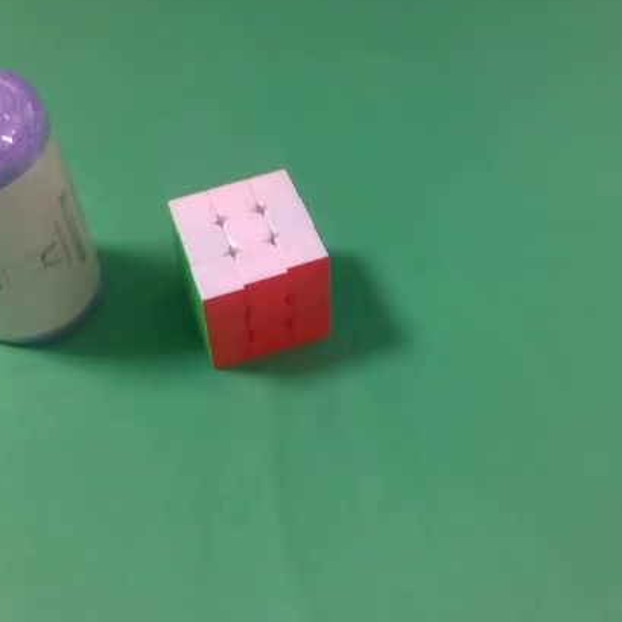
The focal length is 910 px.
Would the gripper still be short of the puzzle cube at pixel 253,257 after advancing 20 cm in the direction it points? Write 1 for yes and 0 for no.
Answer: 1
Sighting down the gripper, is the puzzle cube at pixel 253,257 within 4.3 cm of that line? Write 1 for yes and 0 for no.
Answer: 0
